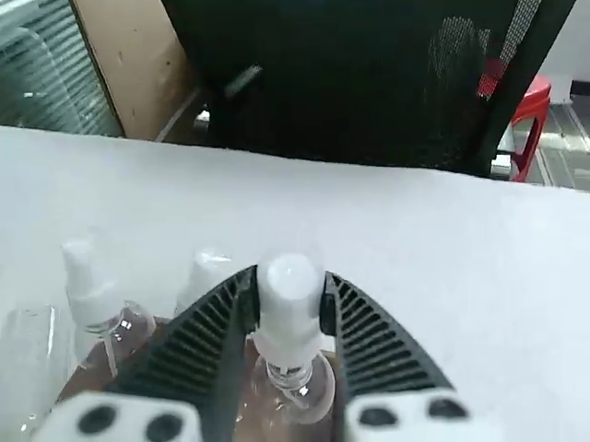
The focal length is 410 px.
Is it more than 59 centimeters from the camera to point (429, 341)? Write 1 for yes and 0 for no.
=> 0
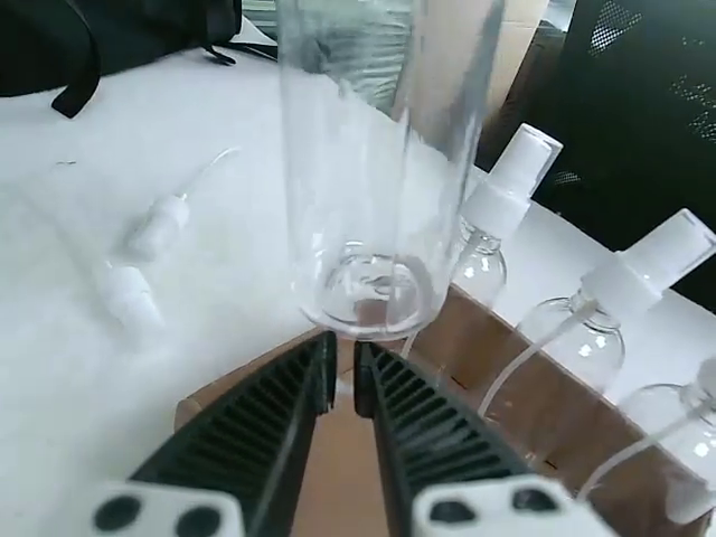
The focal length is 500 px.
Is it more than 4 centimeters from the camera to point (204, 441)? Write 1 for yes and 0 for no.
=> 1
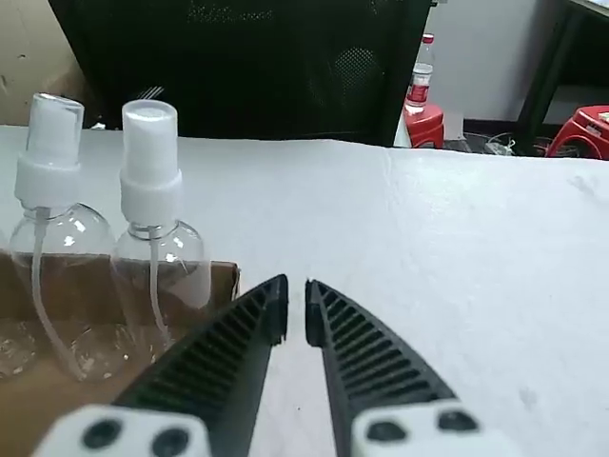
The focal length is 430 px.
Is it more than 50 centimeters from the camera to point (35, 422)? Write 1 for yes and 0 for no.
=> 0
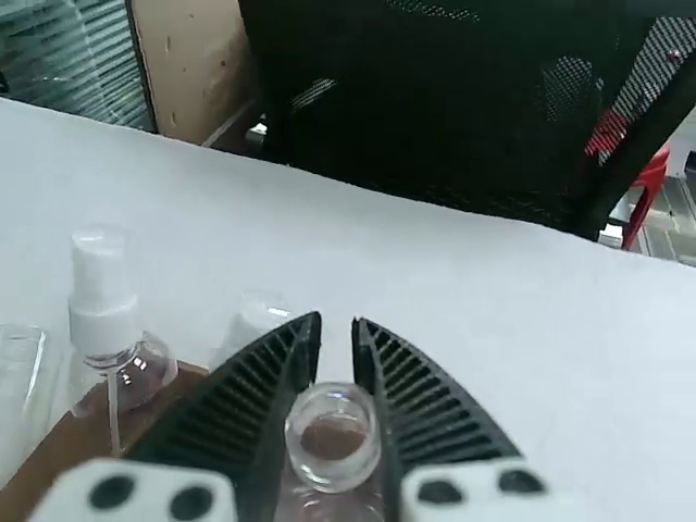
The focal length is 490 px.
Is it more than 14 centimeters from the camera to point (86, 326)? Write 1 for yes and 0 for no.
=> 1
